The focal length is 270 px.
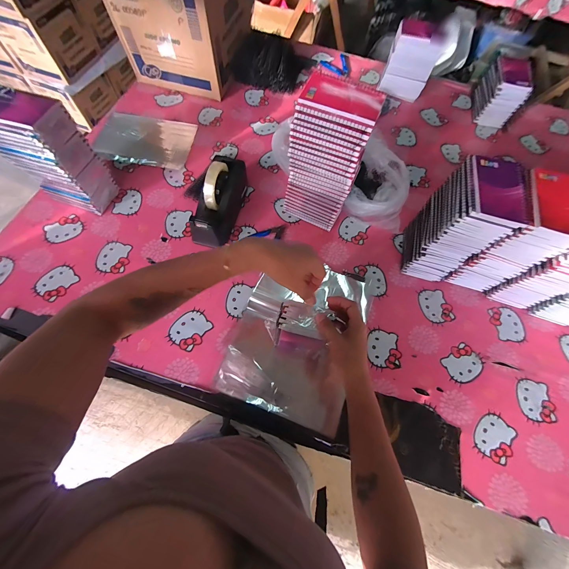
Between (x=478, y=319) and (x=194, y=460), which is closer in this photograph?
(x=194, y=460)

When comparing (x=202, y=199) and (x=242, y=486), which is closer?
(x=242, y=486)

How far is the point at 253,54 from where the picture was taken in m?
0.867

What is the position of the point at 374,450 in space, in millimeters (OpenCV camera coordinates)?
(119, 219, 353)

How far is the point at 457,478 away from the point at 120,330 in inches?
24.47

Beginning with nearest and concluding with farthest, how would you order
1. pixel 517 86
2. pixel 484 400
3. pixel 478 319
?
1. pixel 484 400
2. pixel 478 319
3. pixel 517 86

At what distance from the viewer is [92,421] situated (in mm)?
1266

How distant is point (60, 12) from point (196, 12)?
5.306 feet

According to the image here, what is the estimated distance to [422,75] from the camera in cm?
85.4

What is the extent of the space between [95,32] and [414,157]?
7.369 ft

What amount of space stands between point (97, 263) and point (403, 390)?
72.3 centimetres

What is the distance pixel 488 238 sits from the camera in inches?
18.84

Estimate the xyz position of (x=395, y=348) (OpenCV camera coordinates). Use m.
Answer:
(0.239, 0.138, 0.575)

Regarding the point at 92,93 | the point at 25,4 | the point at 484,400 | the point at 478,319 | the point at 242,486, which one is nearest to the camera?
the point at 242,486

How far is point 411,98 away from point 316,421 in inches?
41.34

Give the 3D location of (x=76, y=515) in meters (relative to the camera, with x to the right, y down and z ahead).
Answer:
(-0.132, 0.147, 0.170)

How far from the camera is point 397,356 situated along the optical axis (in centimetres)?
56.9

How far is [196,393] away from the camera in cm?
52.7

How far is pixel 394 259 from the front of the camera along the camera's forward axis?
2.176ft

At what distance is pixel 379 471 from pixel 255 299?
384mm

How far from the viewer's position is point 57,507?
0.169 m

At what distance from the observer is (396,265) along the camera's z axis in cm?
65.6

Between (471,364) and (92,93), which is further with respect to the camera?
(92,93)
